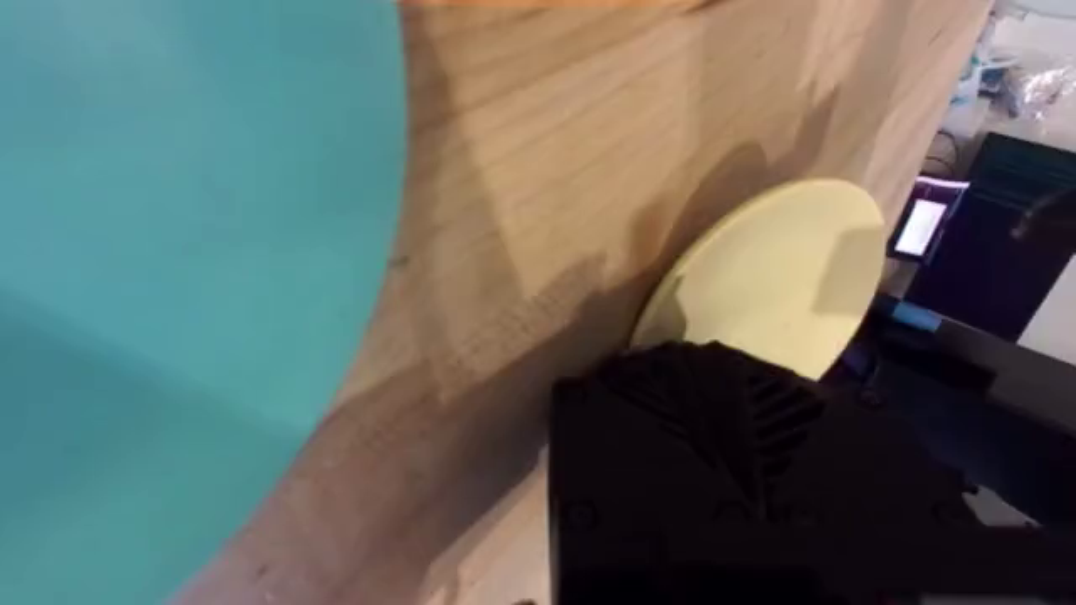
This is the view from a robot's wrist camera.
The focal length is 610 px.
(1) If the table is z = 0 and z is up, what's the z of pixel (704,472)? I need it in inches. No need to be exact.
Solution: Roughly 2 inches.
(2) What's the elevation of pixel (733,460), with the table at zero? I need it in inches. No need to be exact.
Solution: Roughly 2 inches.
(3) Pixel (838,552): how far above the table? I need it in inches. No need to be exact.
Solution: Roughly 3 inches.
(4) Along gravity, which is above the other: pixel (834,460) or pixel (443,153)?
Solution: Pixel (834,460).
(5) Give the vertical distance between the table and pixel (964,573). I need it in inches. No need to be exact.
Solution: Roughly 3 inches.
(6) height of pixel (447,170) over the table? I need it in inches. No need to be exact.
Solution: Roughly 0 inches.
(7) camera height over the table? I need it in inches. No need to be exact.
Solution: Roughly 3 inches.
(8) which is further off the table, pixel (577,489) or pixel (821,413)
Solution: Pixel (821,413).
